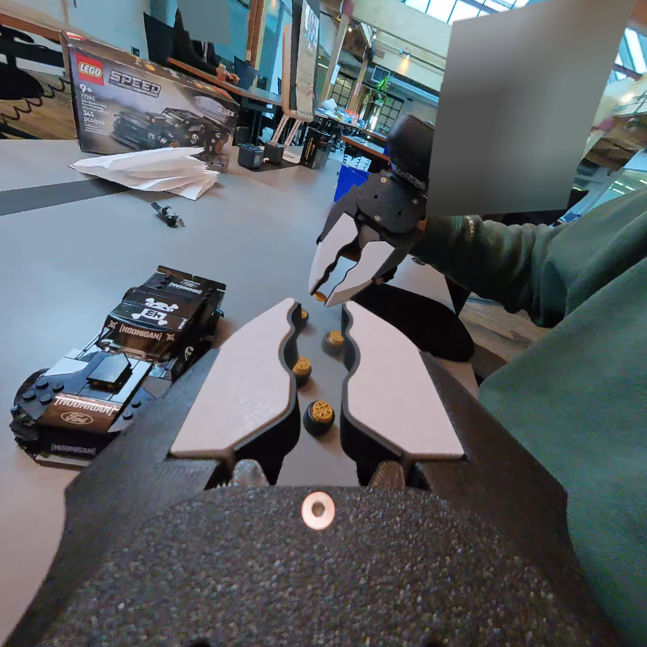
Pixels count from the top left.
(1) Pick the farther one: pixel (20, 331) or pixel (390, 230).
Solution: Pixel (390, 230)
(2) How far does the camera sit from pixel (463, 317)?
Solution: 2.268 meters
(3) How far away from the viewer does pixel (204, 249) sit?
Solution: 0.362 meters
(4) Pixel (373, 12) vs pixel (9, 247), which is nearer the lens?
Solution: Pixel (9, 247)
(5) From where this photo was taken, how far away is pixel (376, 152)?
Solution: 2.362 meters
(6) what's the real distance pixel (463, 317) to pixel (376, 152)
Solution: 1.609 meters
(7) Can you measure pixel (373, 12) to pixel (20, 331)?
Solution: 7.426 meters
